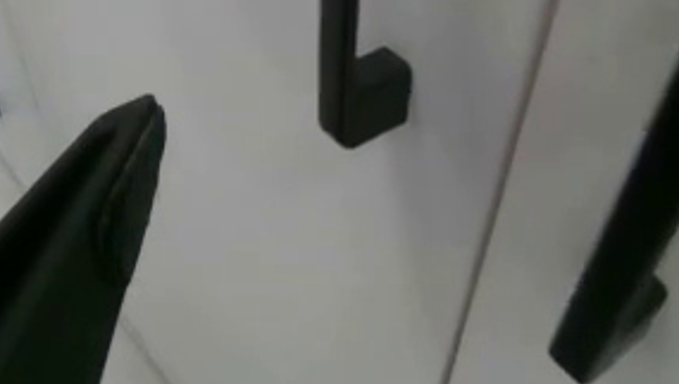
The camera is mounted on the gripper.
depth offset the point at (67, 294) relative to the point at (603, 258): -3.0cm
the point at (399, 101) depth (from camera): 18.6cm
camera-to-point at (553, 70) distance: 14.3cm
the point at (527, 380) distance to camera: 20.2cm
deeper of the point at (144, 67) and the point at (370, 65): The point at (144, 67)
